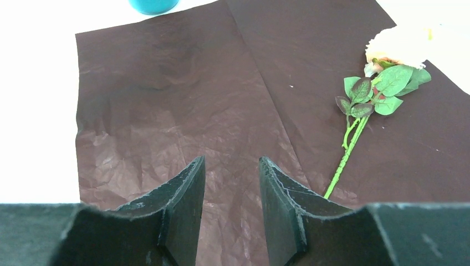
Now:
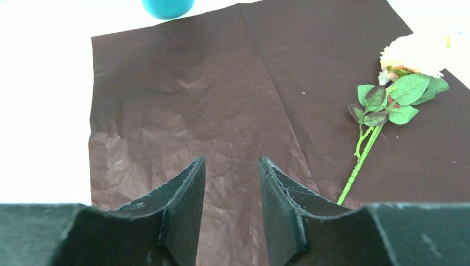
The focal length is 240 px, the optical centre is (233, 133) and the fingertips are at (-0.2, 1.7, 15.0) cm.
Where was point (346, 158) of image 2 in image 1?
[334, 149]
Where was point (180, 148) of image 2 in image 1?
[170, 144]
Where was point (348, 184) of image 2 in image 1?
[337, 174]
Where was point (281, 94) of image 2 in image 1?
[269, 88]
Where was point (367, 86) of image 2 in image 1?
[353, 78]
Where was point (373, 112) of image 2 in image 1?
[359, 103]
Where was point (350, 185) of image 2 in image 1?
[338, 176]
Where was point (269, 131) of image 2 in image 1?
[258, 125]
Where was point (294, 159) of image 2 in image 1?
[283, 152]
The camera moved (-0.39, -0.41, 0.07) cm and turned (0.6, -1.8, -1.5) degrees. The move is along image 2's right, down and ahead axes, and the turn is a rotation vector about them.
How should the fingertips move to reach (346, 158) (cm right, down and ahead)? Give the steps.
In image 1: (334, 149)
Lens distortion: small
Without the rotation = (334, 149) rotated by (-0.6, 1.8, 1.5) degrees = (343, 155)
Disparity in x = 343 - 346 = -3 px, too small to triangulate
Depth ≈ 30.8 cm
Right of the camera = (x - centre x) * depth / focal length = (346 - 233) * 30.8 / 240 = 14.5 cm
Down from the camera = (y - centre y) * depth / focal length = (158 - 133) * 30.8 / 240 = 3.2 cm
From the fingertips = (right, down, depth) - fingertips = (14.5, 3.2, 30.8) - (-0.2, 1.7, 15.0) = (14.7, 1.5, 15.8) cm
Is that point where the fingertips would close? no
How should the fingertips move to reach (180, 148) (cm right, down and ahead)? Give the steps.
In image 1: (170, 144)
Lens distortion: small
Without the rotation = (170, 144) rotated by (-0.6, 1.8, 1.5) degrees = (178, 145)
Disparity in y = 145 - 148 = -3 px, too small to triangulate
Depth ≈ 32.2 cm
Right of the camera = (x - centre x) * depth / focal length = (180 - 233) * 32.2 / 240 = -7.1 cm
Down from the camera = (y - centre y) * depth / focal length = (148 - 133) * 32.2 / 240 = 2.0 cm
From the fingertips = (right, down, depth) - fingertips = (-7.1, 2.0, 32.2) - (-0.2, 1.7, 15.0) = (-6.9, 0.3, 17.2) cm
Is that point where the fingertips would close? no
